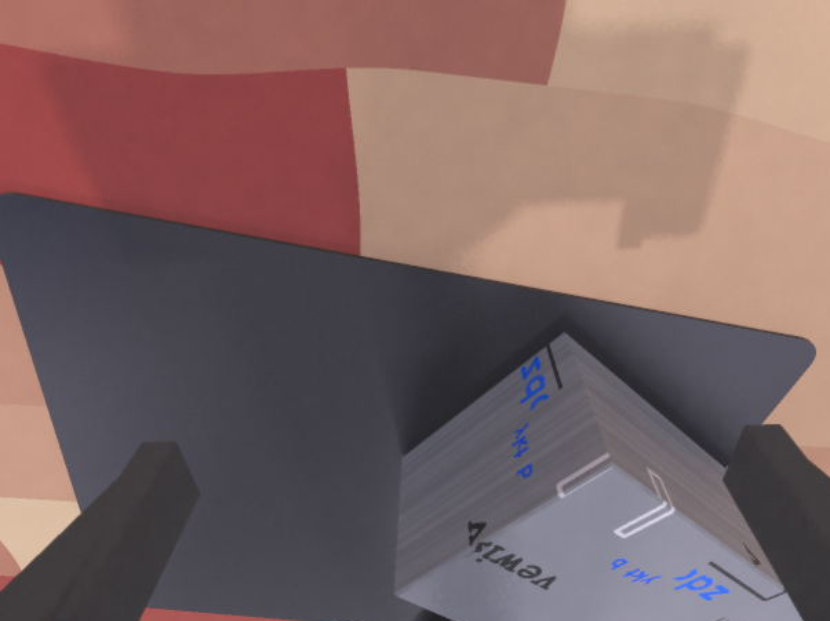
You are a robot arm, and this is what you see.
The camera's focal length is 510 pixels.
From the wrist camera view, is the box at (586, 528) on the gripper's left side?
Nope
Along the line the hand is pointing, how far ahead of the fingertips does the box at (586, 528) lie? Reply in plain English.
The box at (586, 528): 19 millimeters.
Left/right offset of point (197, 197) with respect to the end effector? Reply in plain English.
It comes to 69 millimeters left.
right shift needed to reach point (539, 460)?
Yep
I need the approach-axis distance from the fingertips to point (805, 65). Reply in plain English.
73 millimeters from the fingertips.
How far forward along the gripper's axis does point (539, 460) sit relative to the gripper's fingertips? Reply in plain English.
Roughly 32 millimeters ahead of the tips.
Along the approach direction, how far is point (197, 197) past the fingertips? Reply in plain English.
Looks like 71 millimeters.
